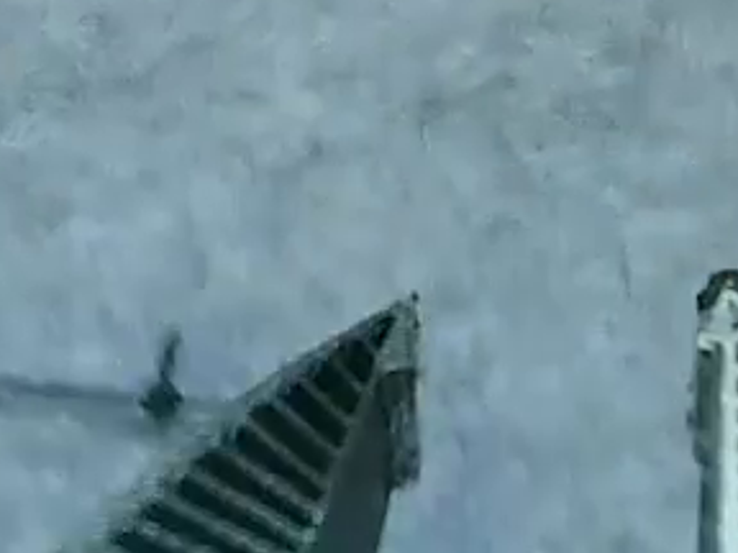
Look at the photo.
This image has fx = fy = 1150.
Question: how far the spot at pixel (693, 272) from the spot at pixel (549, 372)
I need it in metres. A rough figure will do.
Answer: 0.03 metres

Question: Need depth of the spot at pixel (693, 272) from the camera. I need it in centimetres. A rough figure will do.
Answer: 17 centimetres

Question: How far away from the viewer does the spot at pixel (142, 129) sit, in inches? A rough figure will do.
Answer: 8 inches

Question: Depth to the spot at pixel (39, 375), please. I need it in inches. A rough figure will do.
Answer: 8 inches

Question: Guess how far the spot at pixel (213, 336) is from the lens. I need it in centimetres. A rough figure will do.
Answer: 19 centimetres

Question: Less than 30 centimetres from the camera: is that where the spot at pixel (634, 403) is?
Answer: yes

